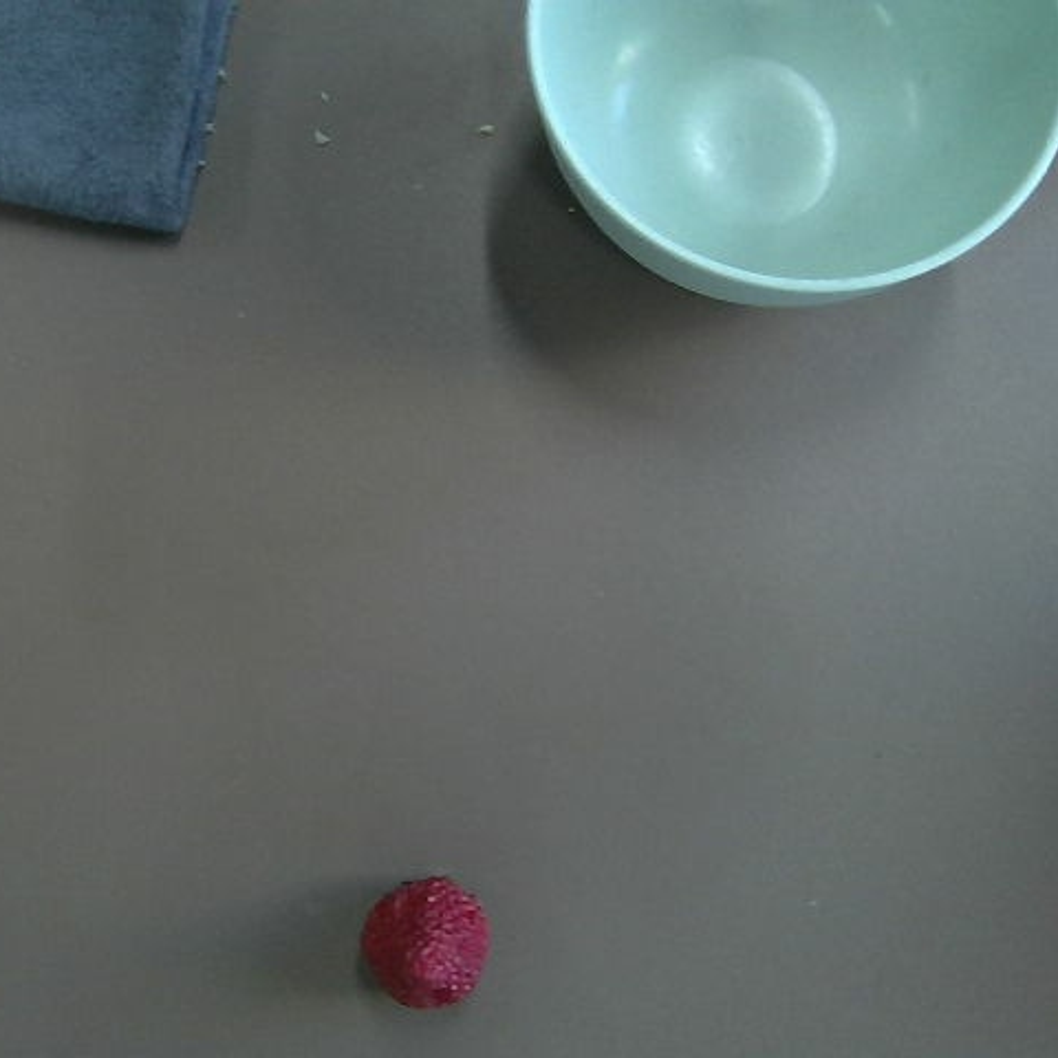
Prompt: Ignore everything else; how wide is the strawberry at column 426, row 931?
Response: 3.1 centimeters.

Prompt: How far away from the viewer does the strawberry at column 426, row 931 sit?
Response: 24.4 centimeters.

